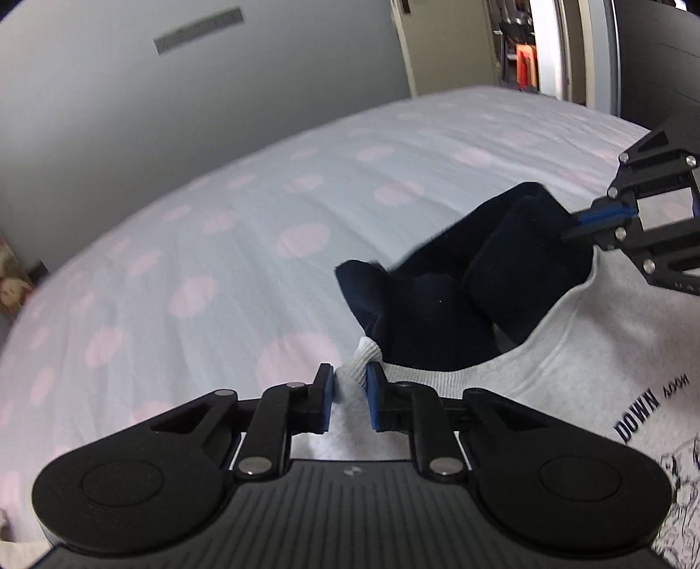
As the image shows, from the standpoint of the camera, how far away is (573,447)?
0.185 ft

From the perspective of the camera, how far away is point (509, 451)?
0.06 metres

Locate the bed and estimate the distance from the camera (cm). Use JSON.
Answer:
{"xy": [219, 219], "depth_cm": 49.1}

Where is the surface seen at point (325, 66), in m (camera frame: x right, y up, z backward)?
(-0.114, 1.132, -1.398)

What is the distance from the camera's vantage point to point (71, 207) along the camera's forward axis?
1165 millimetres

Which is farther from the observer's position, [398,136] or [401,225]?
[398,136]

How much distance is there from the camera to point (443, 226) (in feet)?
1.11

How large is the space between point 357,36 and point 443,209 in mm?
1590

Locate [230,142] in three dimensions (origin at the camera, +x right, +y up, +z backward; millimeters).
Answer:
(-564, 710, -1414)

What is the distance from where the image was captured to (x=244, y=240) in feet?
1.35

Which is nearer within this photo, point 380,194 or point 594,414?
point 594,414

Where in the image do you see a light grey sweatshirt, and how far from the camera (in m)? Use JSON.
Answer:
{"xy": [591, 350], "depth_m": 0.185}

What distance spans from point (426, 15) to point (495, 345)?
2.01 m

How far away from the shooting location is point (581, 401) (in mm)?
165

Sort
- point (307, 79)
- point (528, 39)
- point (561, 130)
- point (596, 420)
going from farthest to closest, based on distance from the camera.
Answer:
point (528, 39), point (307, 79), point (561, 130), point (596, 420)

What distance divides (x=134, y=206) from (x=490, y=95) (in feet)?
5.17

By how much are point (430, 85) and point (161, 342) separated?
6.367ft

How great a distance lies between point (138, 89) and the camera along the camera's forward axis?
1065mm

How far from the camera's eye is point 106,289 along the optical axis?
0.42 metres
